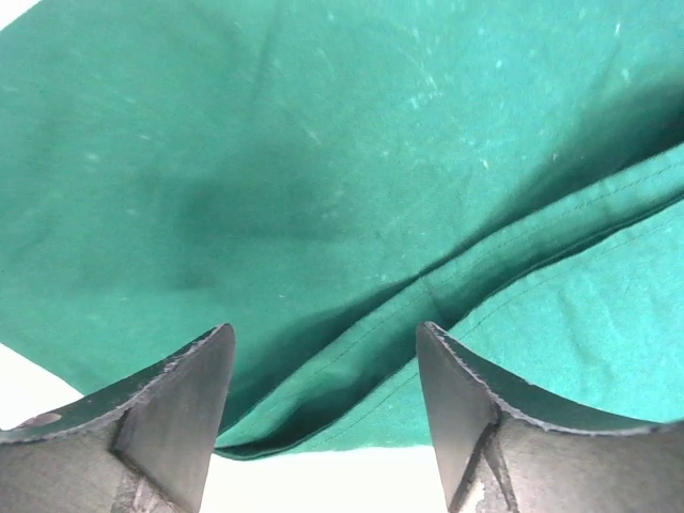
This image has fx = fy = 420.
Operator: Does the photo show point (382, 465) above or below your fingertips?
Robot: below
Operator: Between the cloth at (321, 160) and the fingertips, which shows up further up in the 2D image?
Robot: the cloth at (321, 160)
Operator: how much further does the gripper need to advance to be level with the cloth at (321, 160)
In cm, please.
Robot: 5.7 centimetres
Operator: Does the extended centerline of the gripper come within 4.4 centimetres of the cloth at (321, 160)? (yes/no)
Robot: yes
